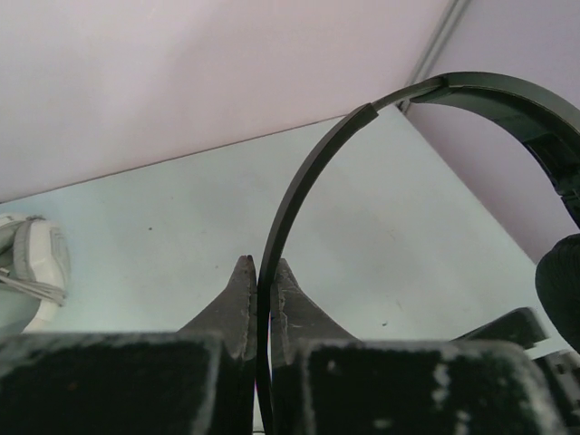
The distance between the camera and the point at (204, 135) comes out to 75.4 cm.
The range from the camera to the point at (344, 371) is 3.3 cm.
Seen from the camera, of the point at (546, 163) and the point at (196, 268) the further one is the point at (196, 268).
